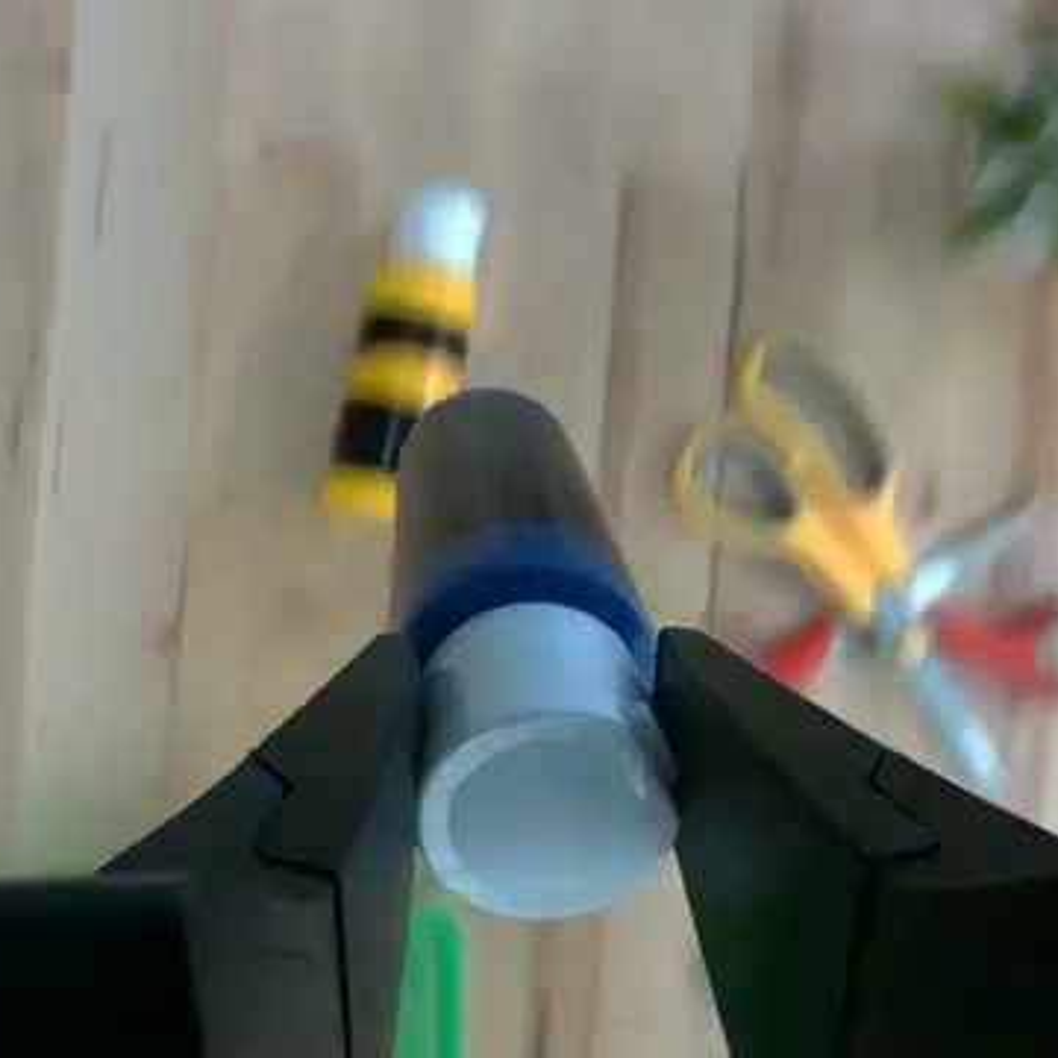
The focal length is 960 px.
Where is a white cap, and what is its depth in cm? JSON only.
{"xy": [442, 221], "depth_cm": 28.5}
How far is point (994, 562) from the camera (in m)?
0.355
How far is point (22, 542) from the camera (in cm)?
29.1
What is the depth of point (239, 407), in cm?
30.2
